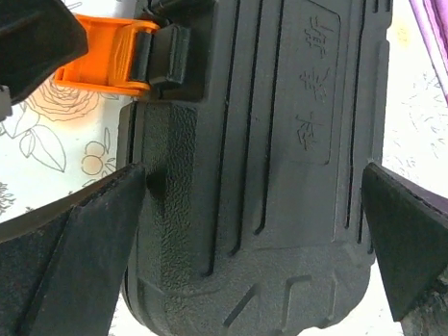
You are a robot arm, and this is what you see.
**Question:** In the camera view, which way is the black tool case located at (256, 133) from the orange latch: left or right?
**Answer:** right

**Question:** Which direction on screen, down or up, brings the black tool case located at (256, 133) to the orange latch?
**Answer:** up

